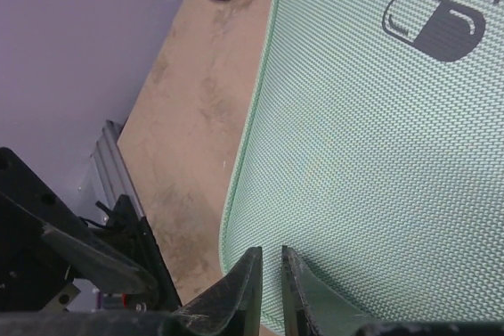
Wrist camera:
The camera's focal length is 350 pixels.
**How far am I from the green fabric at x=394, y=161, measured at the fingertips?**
Approximately 0.062 m.

